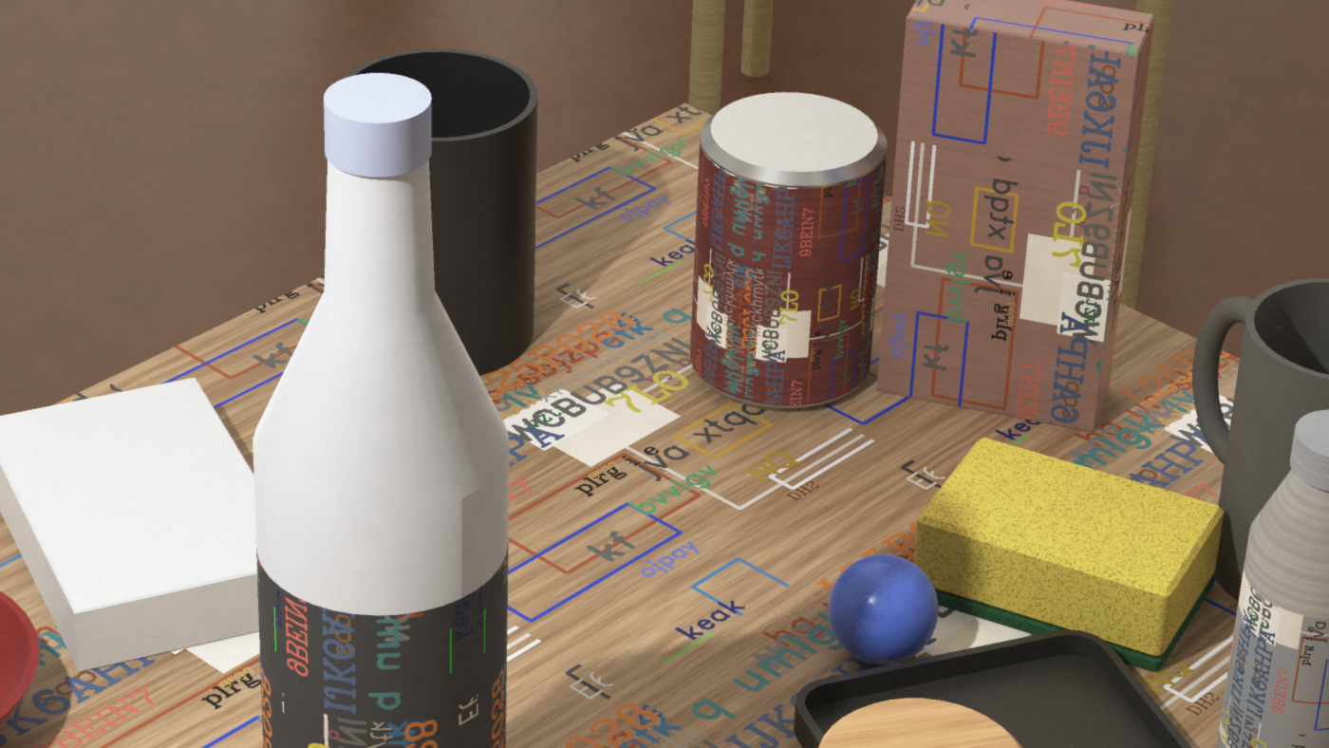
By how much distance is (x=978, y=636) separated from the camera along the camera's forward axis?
49.81 inches

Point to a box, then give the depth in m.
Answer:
(133, 521), 1.261 m

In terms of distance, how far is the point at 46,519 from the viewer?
126.0cm

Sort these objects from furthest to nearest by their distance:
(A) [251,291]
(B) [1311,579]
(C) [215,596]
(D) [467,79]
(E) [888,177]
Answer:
(E) [888,177]
(A) [251,291]
(D) [467,79]
(C) [215,596]
(B) [1311,579]

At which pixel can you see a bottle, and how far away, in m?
[381,473], 0.990 m

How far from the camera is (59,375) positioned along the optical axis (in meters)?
2.909

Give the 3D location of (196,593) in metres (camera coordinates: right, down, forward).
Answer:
(-0.167, 0.078, 1.231)

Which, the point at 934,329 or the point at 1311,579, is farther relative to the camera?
the point at 934,329

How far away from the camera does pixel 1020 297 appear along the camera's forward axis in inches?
53.60

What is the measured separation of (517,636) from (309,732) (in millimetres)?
221

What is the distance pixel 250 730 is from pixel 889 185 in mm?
2088

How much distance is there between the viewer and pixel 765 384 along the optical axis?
1.379 meters

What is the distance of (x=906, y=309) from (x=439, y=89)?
0.213 meters

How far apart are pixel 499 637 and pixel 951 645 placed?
0.263 metres

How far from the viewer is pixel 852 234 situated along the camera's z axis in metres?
1.351

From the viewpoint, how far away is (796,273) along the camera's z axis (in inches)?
53.18

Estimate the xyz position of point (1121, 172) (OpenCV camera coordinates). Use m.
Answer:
(0.175, -0.077, 1.320)

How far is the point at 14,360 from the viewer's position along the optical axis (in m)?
2.927

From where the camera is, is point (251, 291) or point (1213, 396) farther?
point (251, 291)
